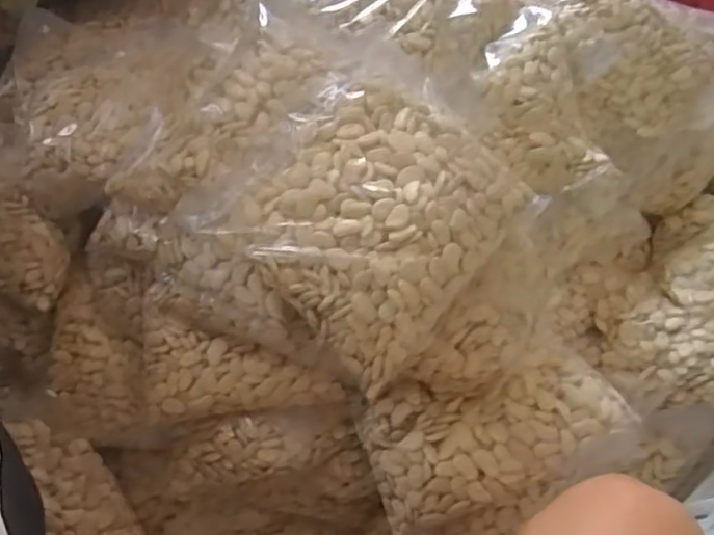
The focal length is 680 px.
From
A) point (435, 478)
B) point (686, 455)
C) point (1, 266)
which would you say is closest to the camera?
point (435, 478)

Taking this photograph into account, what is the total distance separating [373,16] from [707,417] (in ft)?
1.736

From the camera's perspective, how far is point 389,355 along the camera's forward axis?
1.734 feet

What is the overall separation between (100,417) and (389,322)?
1.047ft

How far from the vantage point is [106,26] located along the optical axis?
30.73 inches

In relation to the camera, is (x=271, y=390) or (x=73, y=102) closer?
(x=271, y=390)

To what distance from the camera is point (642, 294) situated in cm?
77.3

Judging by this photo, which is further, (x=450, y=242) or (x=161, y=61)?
(x=161, y=61)

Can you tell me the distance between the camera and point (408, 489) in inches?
22.96

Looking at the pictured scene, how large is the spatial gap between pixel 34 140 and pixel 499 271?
46.7cm

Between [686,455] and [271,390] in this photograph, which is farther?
[686,455]

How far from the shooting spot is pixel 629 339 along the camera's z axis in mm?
719

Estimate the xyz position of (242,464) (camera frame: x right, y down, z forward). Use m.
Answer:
(-0.104, 0.180, 0.601)

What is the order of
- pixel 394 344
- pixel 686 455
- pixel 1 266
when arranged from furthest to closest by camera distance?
pixel 686 455 > pixel 1 266 > pixel 394 344

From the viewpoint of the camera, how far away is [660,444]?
2.402ft

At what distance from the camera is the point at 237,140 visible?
1.836ft

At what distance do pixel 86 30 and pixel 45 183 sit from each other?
235mm

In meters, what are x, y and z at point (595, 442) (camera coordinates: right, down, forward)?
(0.205, 0.153, 0.615)

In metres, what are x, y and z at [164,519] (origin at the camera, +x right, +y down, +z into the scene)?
(-0.198, 0.261, 0.671)

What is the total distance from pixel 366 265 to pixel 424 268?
0.150 ft

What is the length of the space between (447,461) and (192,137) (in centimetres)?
34.7

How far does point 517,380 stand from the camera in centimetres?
61.9

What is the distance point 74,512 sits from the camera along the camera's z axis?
613mm
